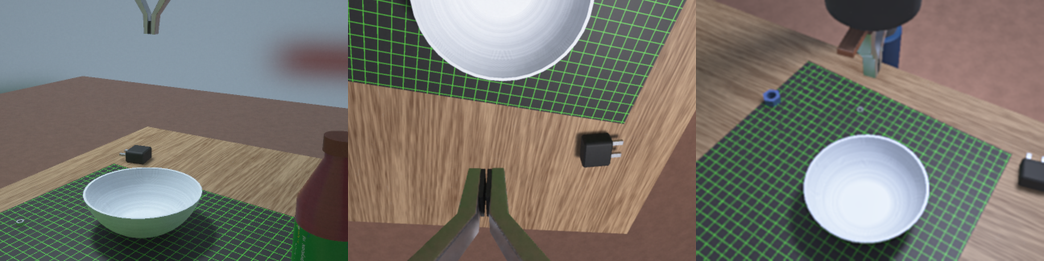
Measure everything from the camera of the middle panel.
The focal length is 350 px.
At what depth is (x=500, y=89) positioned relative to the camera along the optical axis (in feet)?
1.371

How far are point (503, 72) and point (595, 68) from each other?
0.392 ft

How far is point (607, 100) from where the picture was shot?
1.442 ft

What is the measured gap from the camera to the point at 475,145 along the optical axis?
470mm

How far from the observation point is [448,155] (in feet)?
1.566

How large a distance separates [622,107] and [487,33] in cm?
19.9

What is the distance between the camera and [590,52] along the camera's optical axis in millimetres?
397

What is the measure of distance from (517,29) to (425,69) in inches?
4.56

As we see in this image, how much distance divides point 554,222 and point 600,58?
0.988 ft

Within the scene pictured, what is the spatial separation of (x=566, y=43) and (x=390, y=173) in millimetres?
310

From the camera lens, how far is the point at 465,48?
0.352 meters

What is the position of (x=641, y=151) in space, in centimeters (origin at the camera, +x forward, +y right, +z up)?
(49.9, 17.1, -3.0)

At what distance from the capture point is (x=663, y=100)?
446 mm

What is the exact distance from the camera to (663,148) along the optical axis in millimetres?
499

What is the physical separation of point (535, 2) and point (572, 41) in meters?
0.060

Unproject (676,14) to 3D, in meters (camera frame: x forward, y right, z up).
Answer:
(0.377, 0.167, 0.126)

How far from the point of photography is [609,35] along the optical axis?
0.386 m

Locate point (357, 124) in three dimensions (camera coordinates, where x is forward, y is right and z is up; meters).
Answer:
(0.434, -0.206, 0.008)
